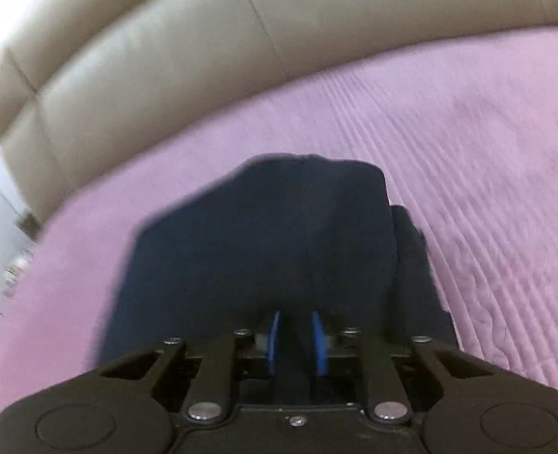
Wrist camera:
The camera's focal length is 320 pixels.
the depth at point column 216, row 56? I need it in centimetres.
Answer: ~58.9 cm
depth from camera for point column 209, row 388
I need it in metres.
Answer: ~0.063 m
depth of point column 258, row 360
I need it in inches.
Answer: ~3.3 in
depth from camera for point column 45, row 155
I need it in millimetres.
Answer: ~687 mm
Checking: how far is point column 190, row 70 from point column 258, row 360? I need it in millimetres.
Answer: ~672 mm
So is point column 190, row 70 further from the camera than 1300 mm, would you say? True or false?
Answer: false
